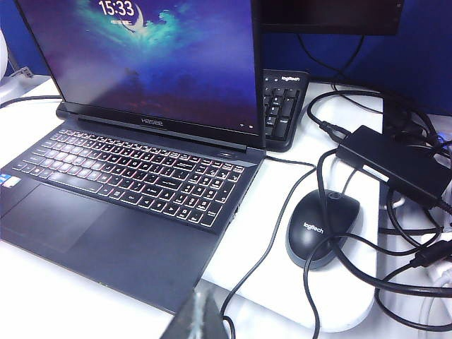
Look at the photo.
Operator: Please find the distance between the black power brick and the gripper's fingertips.
Robot: roughly 0.375 metres
Operator: Should the jaws be shifted right to match up with the black Logitech mouse?
Robot: Yes
Operator: Looking down the gripper's axis, how far ahead of the tips is the black Logitech mouse?
Robot: Around 0.180 metres to go.
